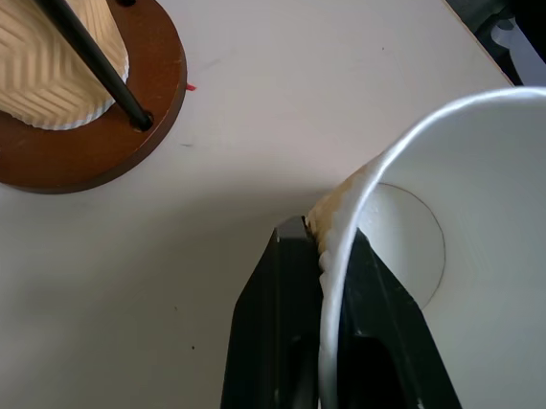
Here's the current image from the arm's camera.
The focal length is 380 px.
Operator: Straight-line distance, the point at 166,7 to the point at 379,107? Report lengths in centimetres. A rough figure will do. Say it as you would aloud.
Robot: eleven centimetres
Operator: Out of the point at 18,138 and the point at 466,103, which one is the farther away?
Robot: the point at 18,138
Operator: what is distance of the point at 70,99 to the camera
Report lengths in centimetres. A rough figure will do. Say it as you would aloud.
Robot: thirteen centimetres
